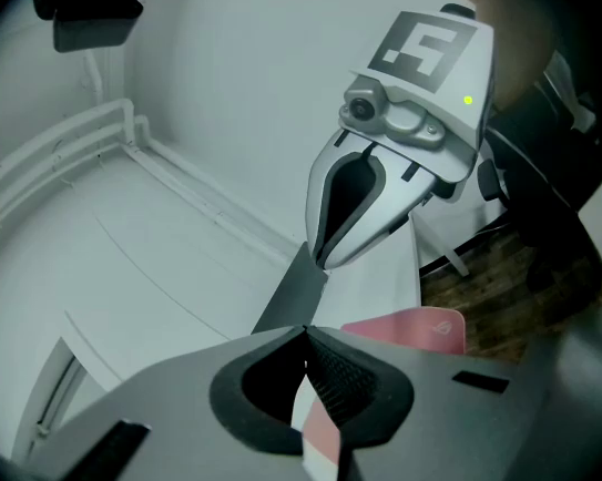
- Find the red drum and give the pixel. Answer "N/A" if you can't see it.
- N/A
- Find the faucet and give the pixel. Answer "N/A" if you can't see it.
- N/A
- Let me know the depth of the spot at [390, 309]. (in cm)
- 45.2 cm, roughly.
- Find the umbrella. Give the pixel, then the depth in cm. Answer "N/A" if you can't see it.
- N/A
